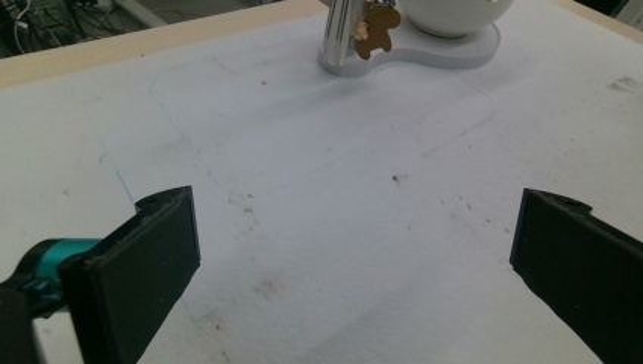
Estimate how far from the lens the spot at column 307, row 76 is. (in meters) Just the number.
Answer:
0.328
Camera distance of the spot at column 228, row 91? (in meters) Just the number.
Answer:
0.300
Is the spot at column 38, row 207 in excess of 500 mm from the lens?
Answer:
no
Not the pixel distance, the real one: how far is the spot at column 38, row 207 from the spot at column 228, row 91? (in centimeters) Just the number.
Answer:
16.5
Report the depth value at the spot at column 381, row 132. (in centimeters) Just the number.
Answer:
28.9
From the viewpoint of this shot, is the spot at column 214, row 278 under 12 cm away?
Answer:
no
